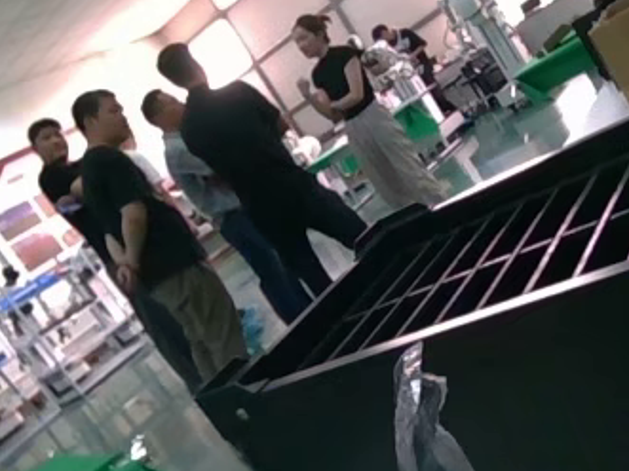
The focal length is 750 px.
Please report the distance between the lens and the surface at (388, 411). 48.9 cm
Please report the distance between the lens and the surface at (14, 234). 725.1 cm
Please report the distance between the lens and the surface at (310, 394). 52.0 cm
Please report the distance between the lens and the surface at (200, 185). 330.5 cm
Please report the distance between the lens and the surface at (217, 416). 59.0 cm
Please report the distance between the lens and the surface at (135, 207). 299.2 cm
